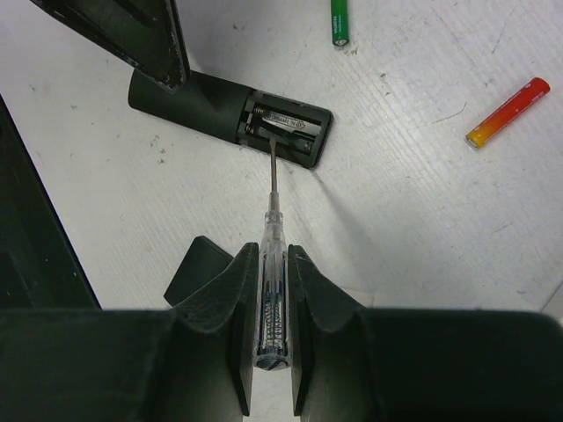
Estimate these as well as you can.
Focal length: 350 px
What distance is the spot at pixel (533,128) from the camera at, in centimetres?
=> roughly 18 centimetres
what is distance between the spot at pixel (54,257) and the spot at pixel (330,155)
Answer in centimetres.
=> roughly 25 centimetres
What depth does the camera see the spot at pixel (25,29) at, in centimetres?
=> roughly 30 centimetres
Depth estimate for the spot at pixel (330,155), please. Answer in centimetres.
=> roughly 22 centimetres
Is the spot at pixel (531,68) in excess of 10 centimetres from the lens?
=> yes
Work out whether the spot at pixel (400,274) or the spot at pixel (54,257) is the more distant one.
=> the spot at pixel (54,257)
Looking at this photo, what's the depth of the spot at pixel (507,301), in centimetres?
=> roughly 19 centimetres
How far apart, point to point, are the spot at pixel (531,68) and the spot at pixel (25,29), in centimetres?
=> roughly 38 centimetres
